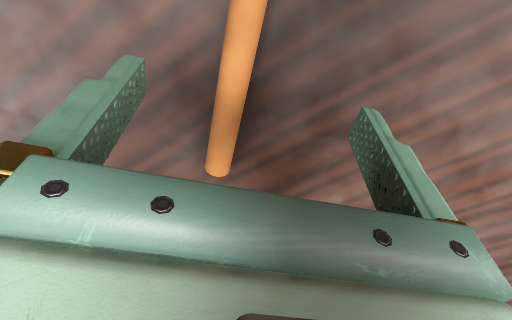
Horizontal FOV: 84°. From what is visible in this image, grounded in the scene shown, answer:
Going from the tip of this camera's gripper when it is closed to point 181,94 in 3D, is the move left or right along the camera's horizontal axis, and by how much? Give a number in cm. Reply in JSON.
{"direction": "left", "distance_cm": 5.2}

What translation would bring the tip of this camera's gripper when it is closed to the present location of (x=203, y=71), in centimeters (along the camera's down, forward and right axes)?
(-2.7, 3.8, -3.4)

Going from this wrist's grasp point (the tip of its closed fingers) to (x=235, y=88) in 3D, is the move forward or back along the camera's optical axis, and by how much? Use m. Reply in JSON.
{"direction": "forward", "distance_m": 0.025}

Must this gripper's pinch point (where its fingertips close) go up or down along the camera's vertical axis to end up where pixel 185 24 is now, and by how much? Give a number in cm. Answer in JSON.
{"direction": "up", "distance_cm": 4.9}

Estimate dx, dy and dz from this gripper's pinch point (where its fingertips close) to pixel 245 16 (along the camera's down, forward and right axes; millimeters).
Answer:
(-43, -1, -5)

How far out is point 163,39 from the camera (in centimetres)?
17.5

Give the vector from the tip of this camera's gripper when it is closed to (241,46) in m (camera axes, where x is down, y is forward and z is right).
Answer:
(-0.032, 0.009, -0.008)

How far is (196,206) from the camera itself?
0.201ft

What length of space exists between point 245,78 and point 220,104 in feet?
0.078

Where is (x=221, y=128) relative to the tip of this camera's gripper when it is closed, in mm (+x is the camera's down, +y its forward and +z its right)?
(10, 43, -23)

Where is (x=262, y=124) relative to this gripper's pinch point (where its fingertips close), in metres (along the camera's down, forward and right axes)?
(0.005, 0.064, 0.005)

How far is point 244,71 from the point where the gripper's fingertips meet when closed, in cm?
2.9

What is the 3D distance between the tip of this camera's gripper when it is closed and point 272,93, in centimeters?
5.2

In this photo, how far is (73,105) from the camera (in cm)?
9.6

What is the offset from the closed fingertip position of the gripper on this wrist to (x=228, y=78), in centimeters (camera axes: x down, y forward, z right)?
(-1.8, 2.1, -1.6)

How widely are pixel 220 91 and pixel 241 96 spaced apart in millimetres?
13

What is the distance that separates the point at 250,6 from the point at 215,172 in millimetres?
117

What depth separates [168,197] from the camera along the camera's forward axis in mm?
61

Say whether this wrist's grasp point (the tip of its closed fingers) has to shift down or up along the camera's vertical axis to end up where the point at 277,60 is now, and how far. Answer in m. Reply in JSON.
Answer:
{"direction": "up", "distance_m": 0.033}

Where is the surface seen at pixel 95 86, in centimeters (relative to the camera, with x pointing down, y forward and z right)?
(-2.7, 10.6, -6.0)
